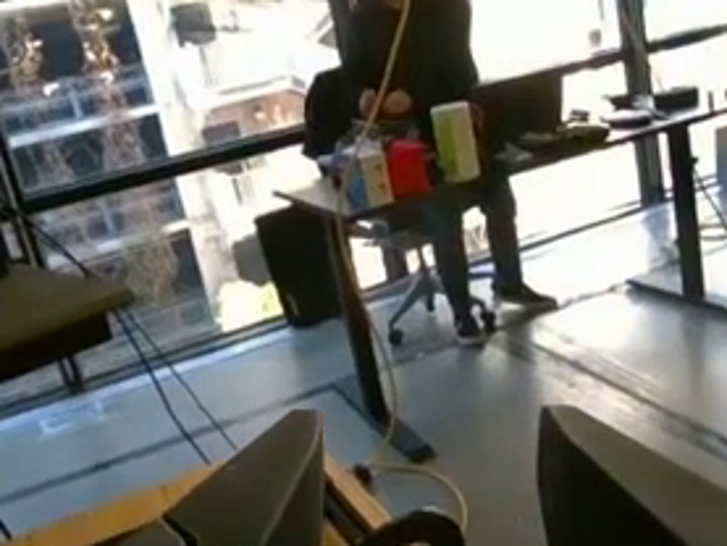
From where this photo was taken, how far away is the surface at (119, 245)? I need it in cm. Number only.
368.3
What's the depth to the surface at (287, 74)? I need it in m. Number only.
3.813
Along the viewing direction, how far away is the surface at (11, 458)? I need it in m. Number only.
3.175
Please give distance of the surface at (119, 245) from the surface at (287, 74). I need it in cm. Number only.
105.9
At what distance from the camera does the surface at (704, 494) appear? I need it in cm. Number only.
7.6
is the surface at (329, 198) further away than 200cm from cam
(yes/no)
yes
